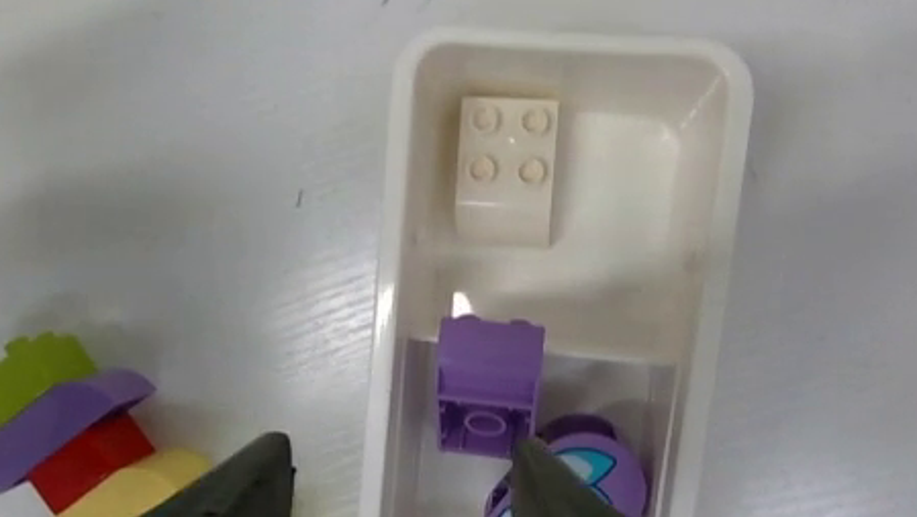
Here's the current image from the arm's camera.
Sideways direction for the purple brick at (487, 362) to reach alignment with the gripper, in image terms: left.
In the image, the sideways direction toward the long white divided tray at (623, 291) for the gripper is right.
